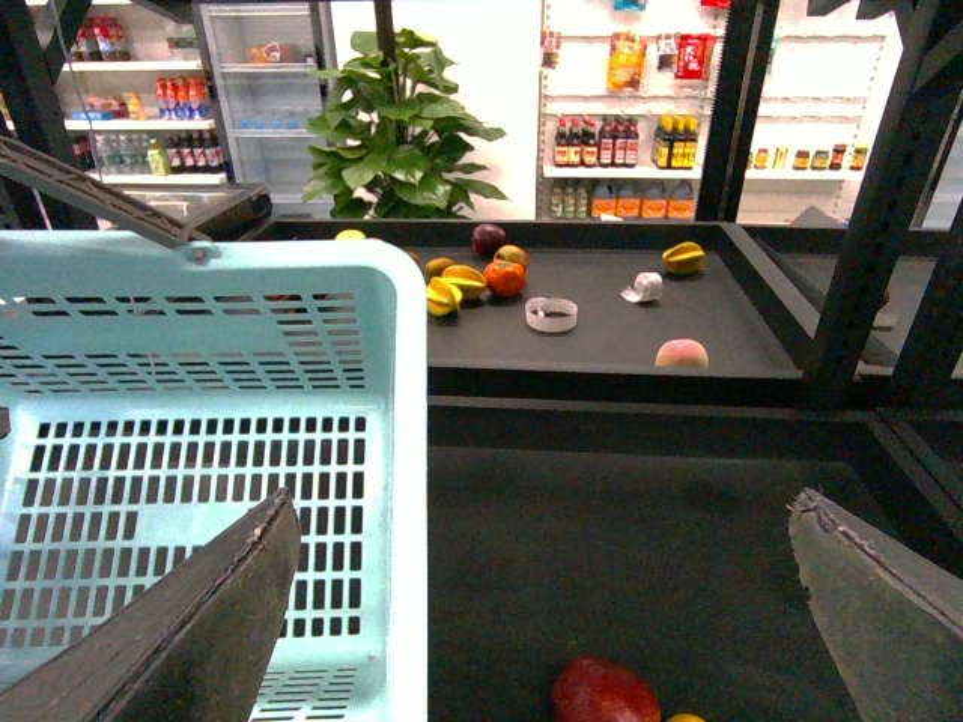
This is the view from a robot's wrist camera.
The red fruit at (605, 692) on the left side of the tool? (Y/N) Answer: N
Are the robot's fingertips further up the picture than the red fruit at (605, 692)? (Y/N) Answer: Y
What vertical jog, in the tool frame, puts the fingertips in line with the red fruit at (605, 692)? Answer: down 15.3 in
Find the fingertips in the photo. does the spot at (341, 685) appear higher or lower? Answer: lower
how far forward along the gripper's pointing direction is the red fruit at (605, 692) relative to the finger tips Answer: 8.0 in
